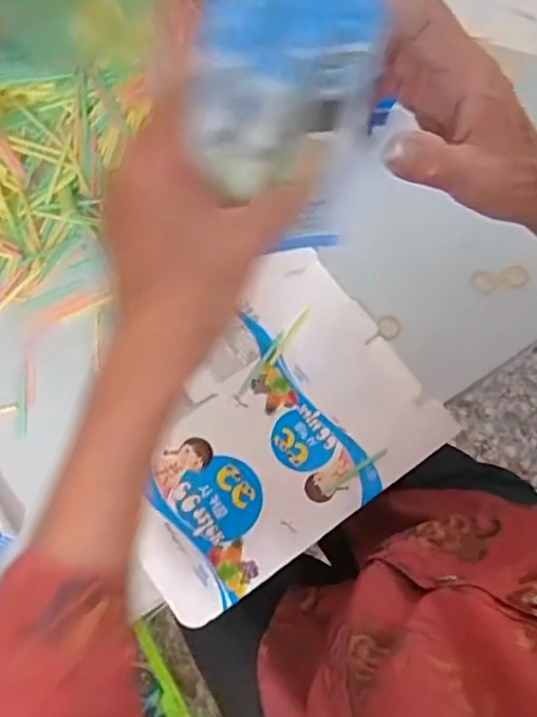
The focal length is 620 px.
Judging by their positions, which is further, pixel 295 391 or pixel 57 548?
pixel 295 391

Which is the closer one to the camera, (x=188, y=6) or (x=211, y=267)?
(x=211, y=267)

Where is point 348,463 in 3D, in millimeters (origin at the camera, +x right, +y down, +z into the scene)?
(62, 86, 477)

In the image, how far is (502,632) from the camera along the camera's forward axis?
26.2 centimetres

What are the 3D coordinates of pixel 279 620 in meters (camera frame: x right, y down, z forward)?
(0.011, 0.243, 0.543)

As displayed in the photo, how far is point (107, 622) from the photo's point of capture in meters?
0.223

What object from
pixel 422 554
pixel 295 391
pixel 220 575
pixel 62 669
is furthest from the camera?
pixel 295 391

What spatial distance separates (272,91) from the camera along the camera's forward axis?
251mm

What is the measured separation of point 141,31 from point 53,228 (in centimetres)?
17.0

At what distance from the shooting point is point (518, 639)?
9.95 inches

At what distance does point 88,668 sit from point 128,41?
48.8 cm

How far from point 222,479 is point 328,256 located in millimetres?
208

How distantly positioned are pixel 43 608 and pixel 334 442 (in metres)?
0.300

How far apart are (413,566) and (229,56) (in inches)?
11.49

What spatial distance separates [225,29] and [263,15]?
0.016 meters

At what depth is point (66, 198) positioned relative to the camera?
56.5 cm

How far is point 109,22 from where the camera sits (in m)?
0.530

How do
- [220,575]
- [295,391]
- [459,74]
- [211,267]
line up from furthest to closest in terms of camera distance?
1. [295,391]
2. [220,575]
3. [459,74]
4. [211,267]

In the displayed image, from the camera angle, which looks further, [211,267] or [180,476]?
[180,476]

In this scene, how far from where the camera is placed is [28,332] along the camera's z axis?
521mm

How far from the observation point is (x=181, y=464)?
48.2 cm

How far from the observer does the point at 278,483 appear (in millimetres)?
478

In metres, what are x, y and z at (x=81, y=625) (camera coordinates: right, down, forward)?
(-0.068, 0.099, 0.216)
